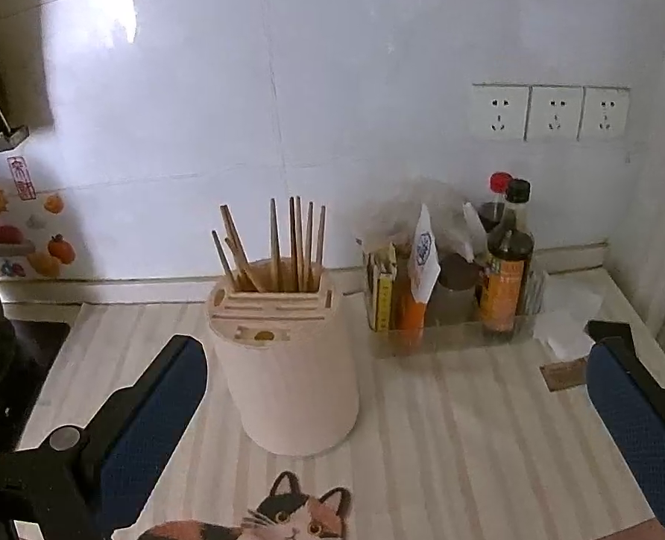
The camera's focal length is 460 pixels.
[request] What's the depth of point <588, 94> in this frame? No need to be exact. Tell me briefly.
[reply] It's about 56 centimeters away.
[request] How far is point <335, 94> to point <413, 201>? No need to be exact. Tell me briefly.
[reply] Around 20 centimeters, point to point.
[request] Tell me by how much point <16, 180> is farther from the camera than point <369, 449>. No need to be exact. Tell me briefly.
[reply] Looks like 11 centimeters.
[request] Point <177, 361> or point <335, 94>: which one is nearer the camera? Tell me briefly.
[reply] Point <177, 361> is the nearer one.
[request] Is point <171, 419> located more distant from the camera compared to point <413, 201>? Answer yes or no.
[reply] no
